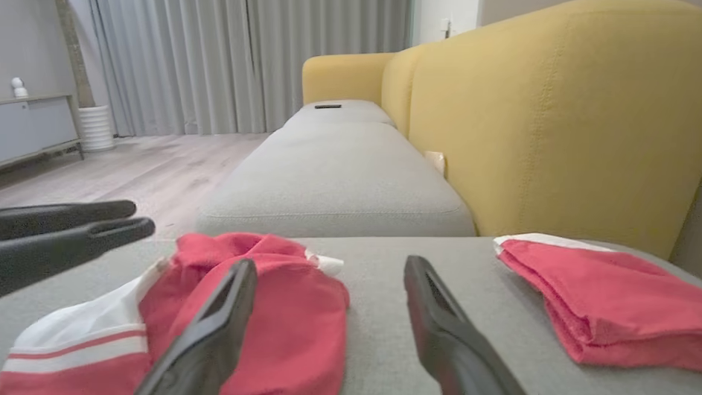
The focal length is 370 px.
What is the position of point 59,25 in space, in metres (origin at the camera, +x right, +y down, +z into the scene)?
(-2.495, -1.478, 3.058)

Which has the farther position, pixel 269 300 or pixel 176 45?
pixel 176 45

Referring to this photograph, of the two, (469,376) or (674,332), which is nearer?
(469,376)

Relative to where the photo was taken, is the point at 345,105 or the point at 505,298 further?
the point at 345,105

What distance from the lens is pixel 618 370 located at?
254 millimetres

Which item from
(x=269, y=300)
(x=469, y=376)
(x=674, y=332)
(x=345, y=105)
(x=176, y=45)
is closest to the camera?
(x=469, y=376)

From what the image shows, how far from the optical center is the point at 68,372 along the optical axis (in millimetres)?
189

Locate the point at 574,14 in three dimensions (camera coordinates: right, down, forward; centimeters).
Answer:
(32.1, -26.2, 57.3)

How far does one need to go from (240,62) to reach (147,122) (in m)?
1.211

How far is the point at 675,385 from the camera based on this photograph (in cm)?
24.3

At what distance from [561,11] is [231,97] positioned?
363.6 centimetres

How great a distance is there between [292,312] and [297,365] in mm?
33

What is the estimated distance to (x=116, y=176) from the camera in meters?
2.309

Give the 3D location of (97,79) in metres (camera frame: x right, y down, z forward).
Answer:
(-2.510, -1.176, 3.561)

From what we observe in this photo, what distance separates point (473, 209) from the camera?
775 mm

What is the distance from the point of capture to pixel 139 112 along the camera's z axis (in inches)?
150.06

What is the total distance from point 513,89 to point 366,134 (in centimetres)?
67.7

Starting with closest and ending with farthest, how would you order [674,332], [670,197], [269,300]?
[269,300] → [674,332] → [670,197]

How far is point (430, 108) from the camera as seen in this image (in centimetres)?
125.4

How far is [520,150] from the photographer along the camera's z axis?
62.0 cm

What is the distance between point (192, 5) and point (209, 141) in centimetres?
130.7

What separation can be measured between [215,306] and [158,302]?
15.5cm

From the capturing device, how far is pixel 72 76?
3.118 meters
